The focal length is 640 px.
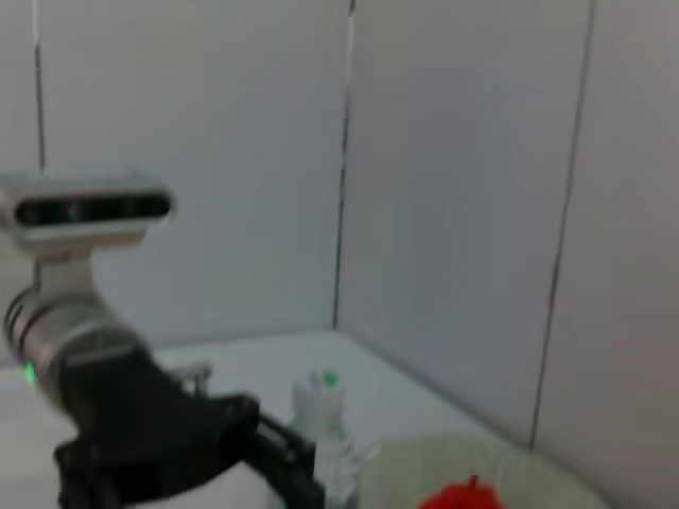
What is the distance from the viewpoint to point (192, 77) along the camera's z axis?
32.03 inches

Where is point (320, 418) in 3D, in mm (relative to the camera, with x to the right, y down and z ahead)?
(-16, 99, 393)

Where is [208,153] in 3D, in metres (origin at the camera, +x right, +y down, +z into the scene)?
(-0.182, -0.136, 0.847)

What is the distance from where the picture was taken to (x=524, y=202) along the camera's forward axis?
0.667m

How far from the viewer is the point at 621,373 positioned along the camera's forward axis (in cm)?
58.9

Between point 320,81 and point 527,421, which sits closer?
point 527,421

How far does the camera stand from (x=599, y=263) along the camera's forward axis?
1.959 feet

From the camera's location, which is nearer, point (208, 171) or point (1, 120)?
point (1, 120)

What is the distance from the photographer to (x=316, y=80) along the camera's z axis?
89.6 cm

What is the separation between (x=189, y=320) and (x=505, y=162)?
48.2cm

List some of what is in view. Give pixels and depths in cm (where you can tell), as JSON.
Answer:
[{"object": "bottle", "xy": [321, 428], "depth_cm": 39.6}, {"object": "orange", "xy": [465, 496]}]

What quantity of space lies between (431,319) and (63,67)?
1.731 ft

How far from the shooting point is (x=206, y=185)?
0.857m

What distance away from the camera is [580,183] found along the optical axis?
0.607m

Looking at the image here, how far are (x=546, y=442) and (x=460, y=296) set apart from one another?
18.6cm

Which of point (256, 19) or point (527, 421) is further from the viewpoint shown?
point (256, 19)

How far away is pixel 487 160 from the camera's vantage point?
2.320ft

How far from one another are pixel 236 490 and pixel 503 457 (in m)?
0.240
